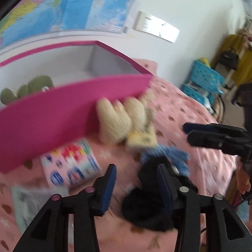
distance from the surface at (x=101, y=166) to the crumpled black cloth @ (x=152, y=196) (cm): 9
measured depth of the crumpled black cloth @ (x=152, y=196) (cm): 11
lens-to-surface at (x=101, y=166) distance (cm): 17
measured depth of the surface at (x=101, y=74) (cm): 31
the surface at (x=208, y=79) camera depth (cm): 64
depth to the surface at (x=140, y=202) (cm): 11
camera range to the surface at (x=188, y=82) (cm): 84
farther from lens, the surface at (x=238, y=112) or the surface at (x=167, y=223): surface at (x=238, y=112)
